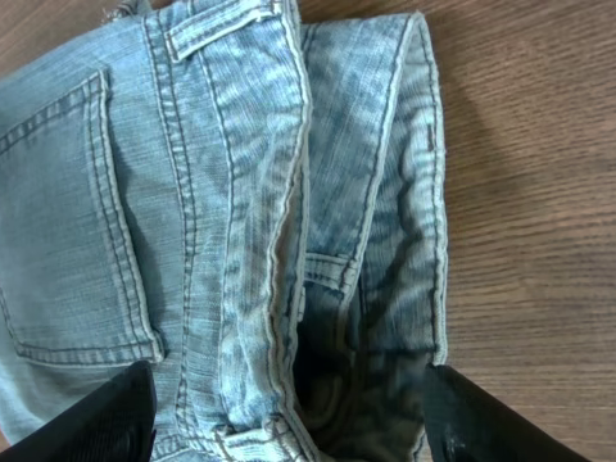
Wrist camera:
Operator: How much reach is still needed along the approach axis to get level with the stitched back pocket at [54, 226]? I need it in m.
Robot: 0.126m
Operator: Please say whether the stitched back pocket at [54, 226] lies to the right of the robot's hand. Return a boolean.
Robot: false
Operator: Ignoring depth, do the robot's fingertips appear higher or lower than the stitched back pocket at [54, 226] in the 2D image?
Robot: lower
